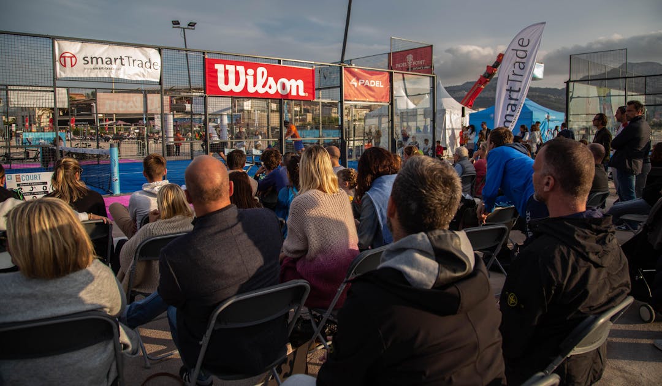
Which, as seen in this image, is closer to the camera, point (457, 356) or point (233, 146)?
point (457, 356)

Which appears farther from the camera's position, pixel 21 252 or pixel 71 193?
pixel 71 193

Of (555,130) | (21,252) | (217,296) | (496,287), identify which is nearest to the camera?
(21,252)

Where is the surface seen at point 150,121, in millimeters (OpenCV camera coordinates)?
(-6146, -2431, 14750)

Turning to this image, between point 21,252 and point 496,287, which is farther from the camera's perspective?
point 496,287

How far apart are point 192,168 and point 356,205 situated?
7.57 ft

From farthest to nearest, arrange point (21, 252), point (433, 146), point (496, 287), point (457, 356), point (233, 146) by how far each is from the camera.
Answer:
1. point (433, 146)
2. point (233, 146)
3. point (496, 287)
4. point (21, 252)
5. point (457, 356)

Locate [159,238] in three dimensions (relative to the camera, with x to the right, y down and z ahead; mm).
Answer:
(-1144, 300, 2883)

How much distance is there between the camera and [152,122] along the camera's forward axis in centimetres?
1532

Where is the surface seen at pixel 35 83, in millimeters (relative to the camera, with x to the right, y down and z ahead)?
(-4764, -1776, 6992)

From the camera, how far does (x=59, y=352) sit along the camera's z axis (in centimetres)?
183

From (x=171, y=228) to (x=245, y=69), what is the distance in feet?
20.8

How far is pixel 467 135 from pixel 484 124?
2192mm

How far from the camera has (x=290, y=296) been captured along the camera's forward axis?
234 centimetres

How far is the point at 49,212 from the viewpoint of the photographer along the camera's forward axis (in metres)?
1.87

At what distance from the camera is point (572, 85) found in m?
14.4

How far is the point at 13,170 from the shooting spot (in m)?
13.0

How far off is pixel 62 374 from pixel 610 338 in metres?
3.98

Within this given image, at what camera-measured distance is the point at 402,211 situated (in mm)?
1490

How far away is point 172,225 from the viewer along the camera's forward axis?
3123mm

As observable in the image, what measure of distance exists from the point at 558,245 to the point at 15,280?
7.57 ft

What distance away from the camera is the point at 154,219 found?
3355 mm

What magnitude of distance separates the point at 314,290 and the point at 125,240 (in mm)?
2283
